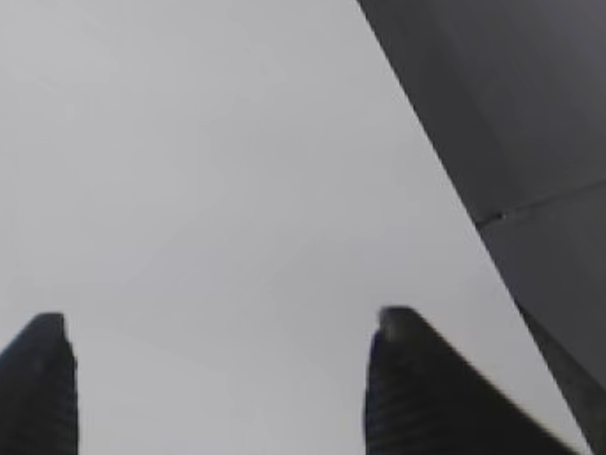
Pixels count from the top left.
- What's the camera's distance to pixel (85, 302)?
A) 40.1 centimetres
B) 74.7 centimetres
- A
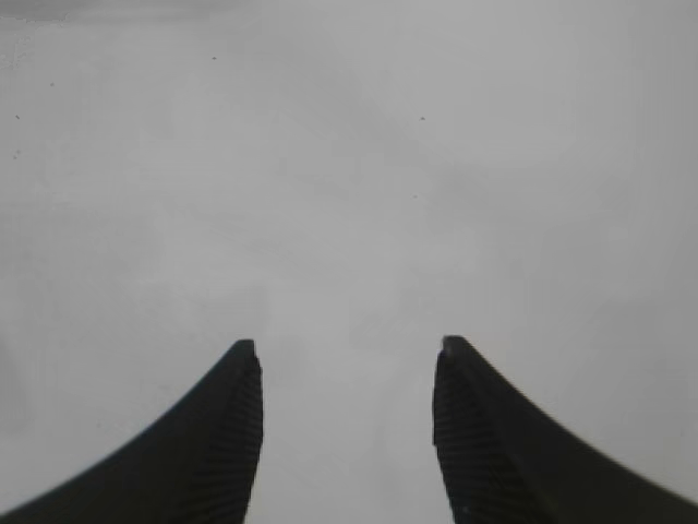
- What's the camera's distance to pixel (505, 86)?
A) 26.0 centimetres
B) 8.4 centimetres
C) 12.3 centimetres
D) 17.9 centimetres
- A
